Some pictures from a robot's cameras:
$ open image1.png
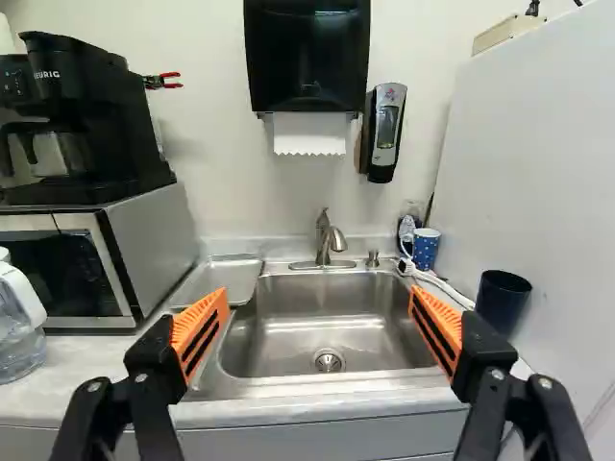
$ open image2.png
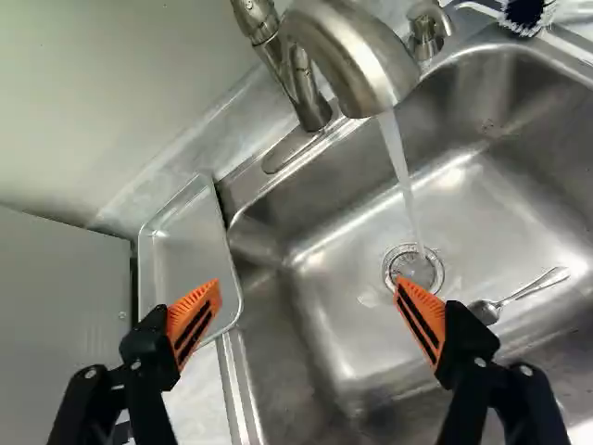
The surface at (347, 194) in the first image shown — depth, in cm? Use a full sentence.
The surface at (347, 194) in the first image shown has a depth from the camera of 90.1 cm.
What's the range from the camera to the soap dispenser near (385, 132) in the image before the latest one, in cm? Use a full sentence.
The picture puts the soap dispenser near (385, 132) in the image before the latest one at a depth of 73.1 cm.
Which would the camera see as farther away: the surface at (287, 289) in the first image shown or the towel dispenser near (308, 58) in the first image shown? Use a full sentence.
Of the surface at (287, 289) in the first image shown and the towel dispenser near (308, 58) in the first image shown, the camera is farther from the surface at (287, 289) in the first image shown.
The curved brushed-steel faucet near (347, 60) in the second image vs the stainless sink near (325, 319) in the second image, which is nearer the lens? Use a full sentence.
Weighing the curved brushed-steel faucet near (347, 60) in the second image against the stainless sink near (325, 319) in the second image for camera distance, the nearer is the curved brushed-steel faucet.
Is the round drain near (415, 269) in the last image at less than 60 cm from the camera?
Yes
